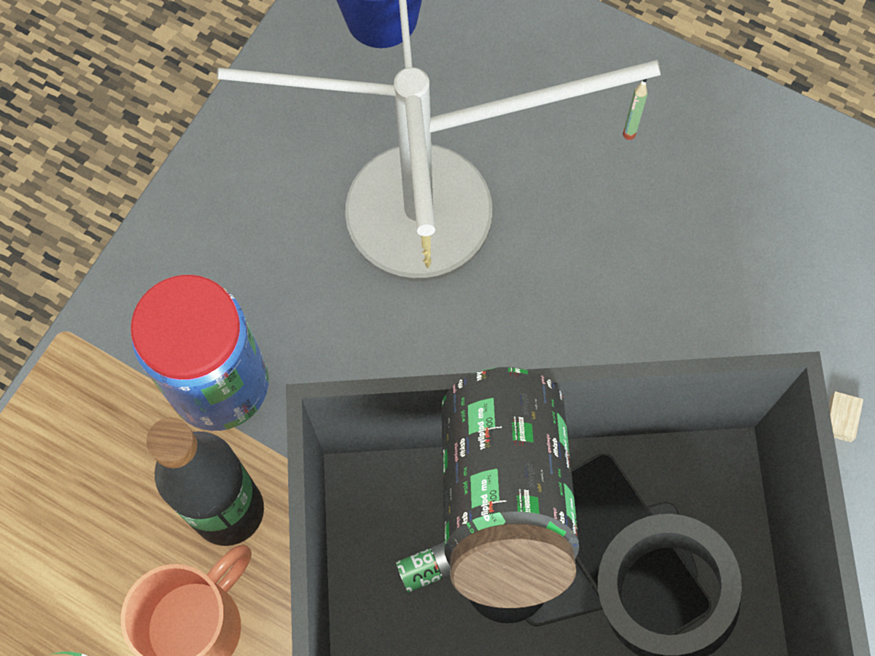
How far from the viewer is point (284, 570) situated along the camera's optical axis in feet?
3.41

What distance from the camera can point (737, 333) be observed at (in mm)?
1102

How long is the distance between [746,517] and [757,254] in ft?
0.77

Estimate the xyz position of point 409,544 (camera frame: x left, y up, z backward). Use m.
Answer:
(0.023, -0.175, -1.043)

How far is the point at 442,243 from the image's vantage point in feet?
3.67

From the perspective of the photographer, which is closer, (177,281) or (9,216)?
(177,281)

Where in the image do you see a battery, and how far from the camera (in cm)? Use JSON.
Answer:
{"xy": [424, 568], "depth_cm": 101.1}

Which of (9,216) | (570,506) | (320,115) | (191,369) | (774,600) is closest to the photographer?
(570,506)

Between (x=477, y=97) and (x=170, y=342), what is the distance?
0.40 meters

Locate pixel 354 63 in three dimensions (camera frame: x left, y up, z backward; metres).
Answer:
(0.077, 0.244, -1.193)

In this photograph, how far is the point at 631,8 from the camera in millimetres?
2004

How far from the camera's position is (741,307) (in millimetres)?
1110

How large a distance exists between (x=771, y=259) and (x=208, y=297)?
19.35 inches

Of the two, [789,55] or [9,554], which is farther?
[789,55]

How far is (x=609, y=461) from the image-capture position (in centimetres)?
105.3

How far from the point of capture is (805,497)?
93.7 cm

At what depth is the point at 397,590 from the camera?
1.03m

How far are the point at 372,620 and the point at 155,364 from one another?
0.27 m
